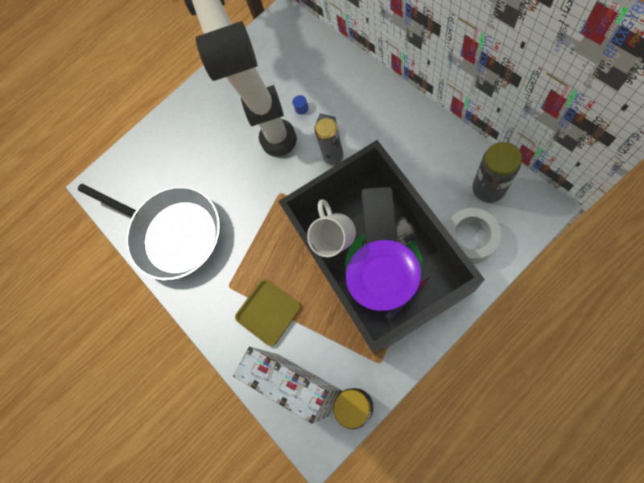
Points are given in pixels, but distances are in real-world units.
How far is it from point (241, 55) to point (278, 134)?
391mm

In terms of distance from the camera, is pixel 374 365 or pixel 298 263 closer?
pixel 374 365

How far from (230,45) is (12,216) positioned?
1.89 metres

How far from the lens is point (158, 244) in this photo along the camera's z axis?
1.14 m

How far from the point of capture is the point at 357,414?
2.773 ft

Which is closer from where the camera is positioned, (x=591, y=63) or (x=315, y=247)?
(x=591, y=63)

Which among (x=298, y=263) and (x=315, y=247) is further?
(x=298, y=263)

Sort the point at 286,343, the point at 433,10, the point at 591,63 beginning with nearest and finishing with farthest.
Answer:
the point at 591,63
the point at 433,10
the point at 286,343

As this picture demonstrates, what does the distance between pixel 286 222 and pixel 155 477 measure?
3.834 feet

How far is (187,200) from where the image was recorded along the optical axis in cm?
115.8

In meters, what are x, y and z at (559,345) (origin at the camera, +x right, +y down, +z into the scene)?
(0.821, 0.361, 1.557)

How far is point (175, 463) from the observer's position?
5.373 ft

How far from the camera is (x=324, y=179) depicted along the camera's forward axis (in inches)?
39.05

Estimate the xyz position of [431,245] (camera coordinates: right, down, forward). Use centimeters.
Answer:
(25.1, 1.0, 102.7)

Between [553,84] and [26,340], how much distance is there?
2.09 metres

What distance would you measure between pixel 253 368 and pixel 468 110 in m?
0.76

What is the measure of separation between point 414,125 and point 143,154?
2.402 ft

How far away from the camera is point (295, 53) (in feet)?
4.13

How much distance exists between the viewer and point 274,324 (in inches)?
40.50

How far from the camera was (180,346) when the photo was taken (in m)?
1.77

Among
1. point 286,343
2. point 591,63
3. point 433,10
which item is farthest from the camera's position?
point 286,343

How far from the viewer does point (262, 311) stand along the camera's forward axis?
1042 mm

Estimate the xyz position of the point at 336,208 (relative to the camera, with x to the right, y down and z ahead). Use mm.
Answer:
(34, -81, 1092)
